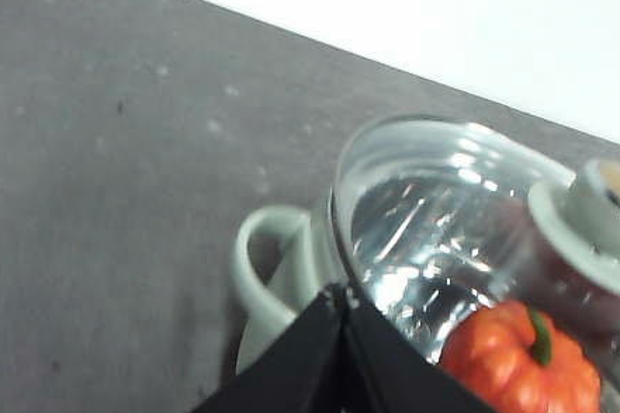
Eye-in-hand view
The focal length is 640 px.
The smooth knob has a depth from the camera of 10.3 inches.
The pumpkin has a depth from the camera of 11.6 inches.
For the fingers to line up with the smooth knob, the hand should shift 4.4 inches right.
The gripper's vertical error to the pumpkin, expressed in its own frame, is 4.5 inches down.
